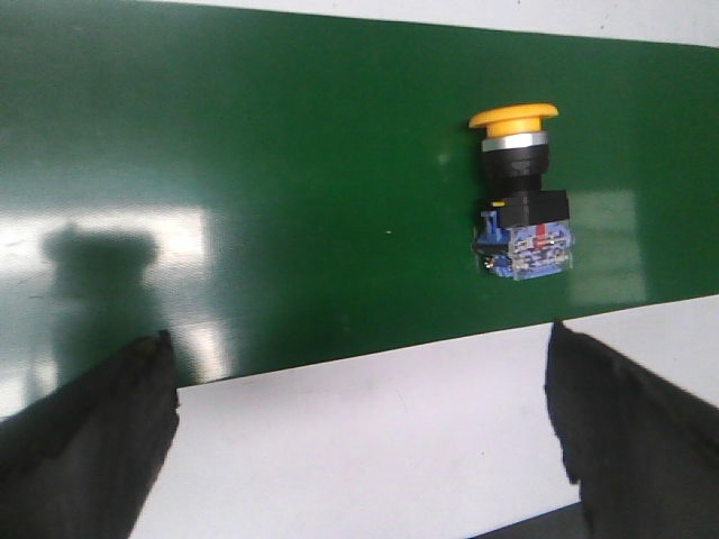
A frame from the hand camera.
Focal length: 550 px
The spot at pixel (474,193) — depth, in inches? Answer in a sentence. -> The range from the camera to the spot at pixel (474,193) is 10.0 in.
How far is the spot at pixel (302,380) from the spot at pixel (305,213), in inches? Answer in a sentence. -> The distance of the spot at pixel (302,380) from the spot at pixel (305,213) is about 4.5 in.
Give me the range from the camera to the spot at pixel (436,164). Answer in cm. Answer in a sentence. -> Measured from the camera, the spot at pixel (436,164) is 24.7 cm away.
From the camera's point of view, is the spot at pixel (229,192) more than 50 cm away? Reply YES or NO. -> NO.
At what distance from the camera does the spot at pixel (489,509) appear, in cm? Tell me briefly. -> The spot at pixel (489,509) sits 34.9 cm from the camera.
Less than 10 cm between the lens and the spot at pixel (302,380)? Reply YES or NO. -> NO.
